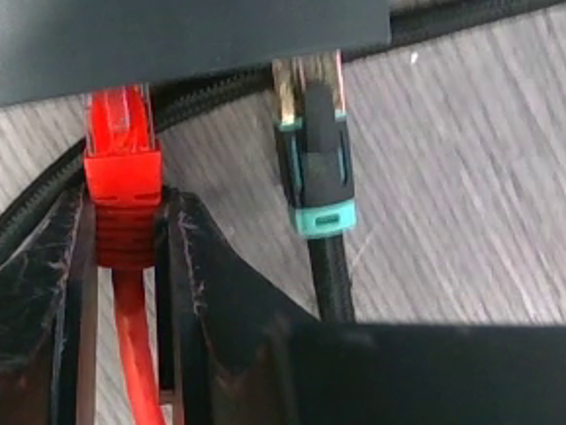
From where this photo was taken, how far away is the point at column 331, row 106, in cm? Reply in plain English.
Roughly 13.1cm.
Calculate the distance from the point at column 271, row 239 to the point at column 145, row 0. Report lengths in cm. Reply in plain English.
Estimated: 6.2cm.
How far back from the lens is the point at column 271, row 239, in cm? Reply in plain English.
15.8cm, roughly.
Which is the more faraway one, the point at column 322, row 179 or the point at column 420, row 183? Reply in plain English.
The point at column 420, row 183 is further away.
